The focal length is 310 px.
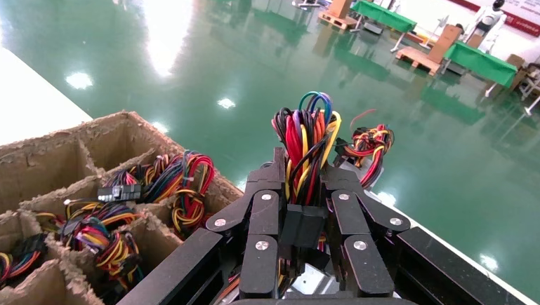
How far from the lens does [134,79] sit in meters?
2.466

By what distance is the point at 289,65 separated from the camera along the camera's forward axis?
3.813m

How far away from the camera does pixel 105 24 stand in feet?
10.049

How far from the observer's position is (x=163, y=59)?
9.461 feet

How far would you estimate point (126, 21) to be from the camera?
3.269m

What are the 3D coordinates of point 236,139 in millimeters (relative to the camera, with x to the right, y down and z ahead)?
(-242, -93, 2285)

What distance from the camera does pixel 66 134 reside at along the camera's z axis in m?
0.420

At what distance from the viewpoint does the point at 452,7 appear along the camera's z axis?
19.546 feet

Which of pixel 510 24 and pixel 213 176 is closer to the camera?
pixel 213 176

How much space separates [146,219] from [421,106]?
437.9 centimetres

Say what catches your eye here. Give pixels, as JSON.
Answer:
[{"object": "wires", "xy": [306, 141]}]

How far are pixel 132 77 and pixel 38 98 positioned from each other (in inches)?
69.60

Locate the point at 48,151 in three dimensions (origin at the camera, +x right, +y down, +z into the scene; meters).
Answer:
(-0.291, -0.002, 0.409)

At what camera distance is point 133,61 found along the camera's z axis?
2690mm

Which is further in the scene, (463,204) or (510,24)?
(510,24)

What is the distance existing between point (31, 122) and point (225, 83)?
7.299 ft

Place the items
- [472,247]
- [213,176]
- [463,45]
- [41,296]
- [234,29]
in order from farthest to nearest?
[463,45] → [234,29] → [472,247] → [213,176] → [41,296]

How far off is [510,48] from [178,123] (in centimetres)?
669.5
